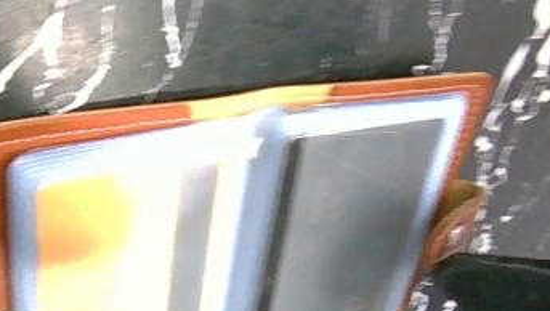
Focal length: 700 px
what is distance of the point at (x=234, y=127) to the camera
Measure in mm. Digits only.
171

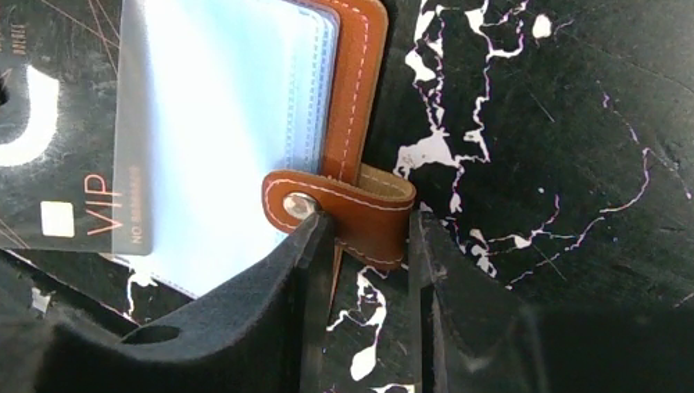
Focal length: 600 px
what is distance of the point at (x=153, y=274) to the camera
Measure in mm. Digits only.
200

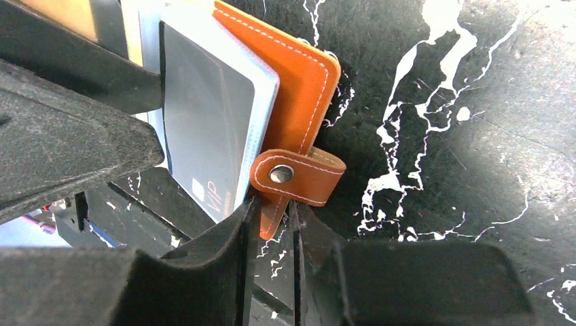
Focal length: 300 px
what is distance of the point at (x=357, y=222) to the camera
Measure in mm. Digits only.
140

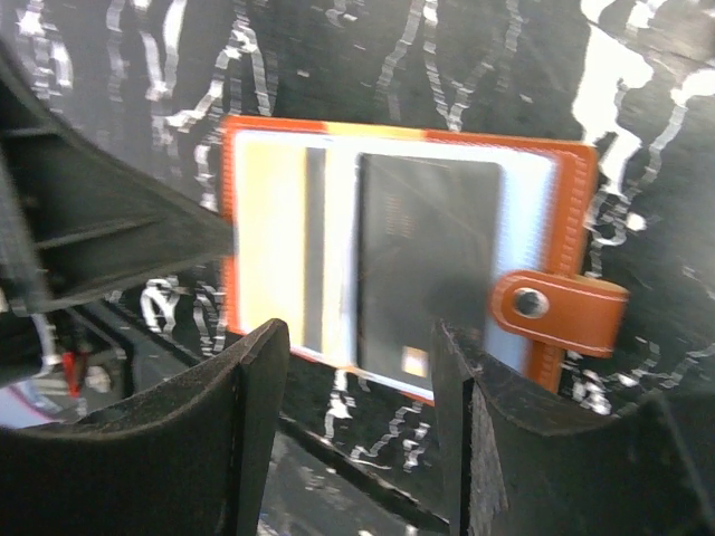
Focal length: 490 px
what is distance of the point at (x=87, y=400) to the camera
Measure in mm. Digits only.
366

